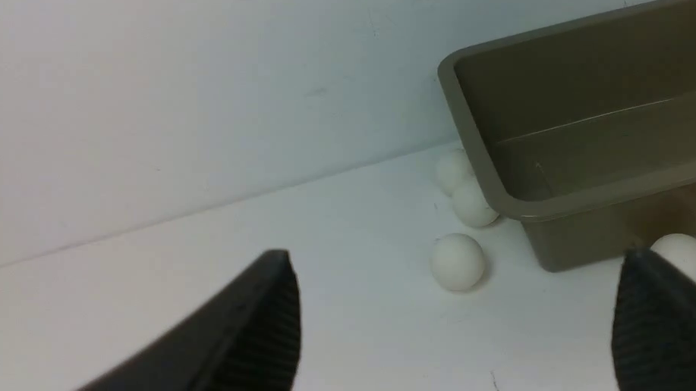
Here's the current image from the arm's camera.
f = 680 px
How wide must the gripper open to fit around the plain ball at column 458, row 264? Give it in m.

0.041 metres

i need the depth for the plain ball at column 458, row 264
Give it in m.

0.507 metres

